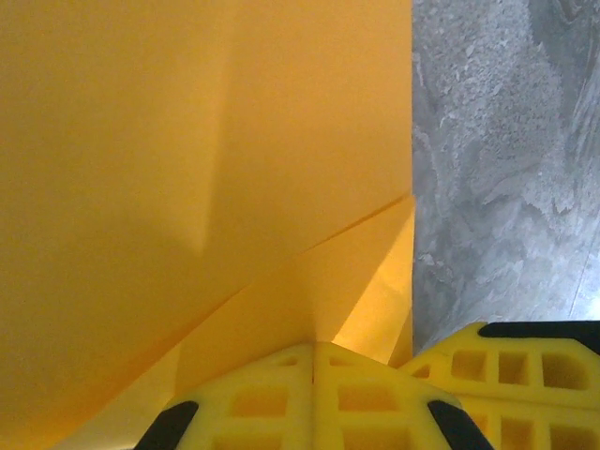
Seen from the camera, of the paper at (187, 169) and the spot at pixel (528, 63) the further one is the spot at pixel (528, 63).
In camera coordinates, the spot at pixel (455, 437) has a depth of 0.053 meters.
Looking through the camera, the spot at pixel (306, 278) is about 0.083 meters away.
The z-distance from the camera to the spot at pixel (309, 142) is 0.073 meters.
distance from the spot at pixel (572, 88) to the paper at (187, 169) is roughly 0.175 meters
